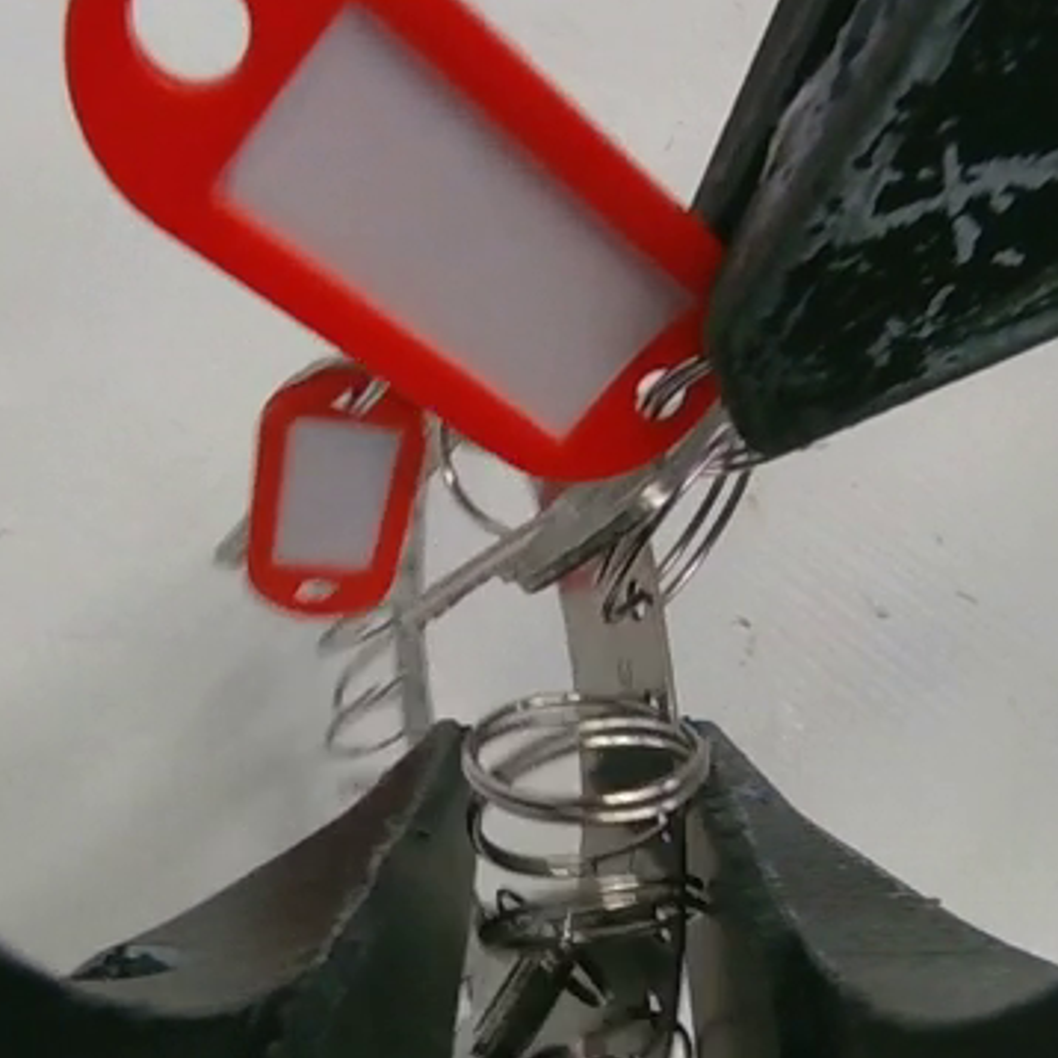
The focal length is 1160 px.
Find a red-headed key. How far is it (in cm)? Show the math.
Position in the image: (385, 172)
Endpoints: (279, 307), (514, 53)
Apparent size = √((514 - 279)² + (307 - 53)²) = 346 px
Real size ≈ 2.1 cm
Depth = focal length × real size / apparent size = 1160 × 2.1 / 346 = 7.0 cm
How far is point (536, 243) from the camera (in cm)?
7.6
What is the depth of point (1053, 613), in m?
0.349
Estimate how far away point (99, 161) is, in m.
0.067
